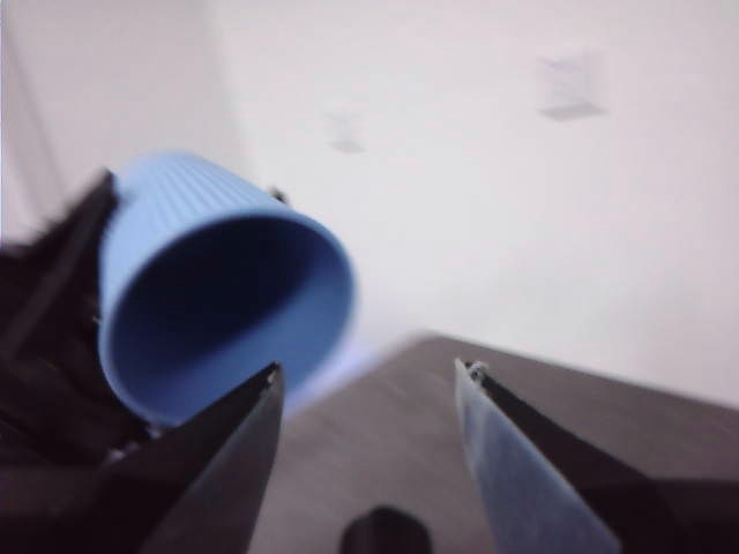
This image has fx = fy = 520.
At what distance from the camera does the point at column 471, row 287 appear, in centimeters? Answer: 106.3
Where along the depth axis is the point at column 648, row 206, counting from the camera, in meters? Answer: 0.761
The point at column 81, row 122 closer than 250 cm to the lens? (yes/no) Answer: yes
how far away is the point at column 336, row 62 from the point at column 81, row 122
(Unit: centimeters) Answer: 56.5
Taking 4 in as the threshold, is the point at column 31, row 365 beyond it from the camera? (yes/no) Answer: yes
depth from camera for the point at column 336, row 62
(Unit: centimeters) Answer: 105.8
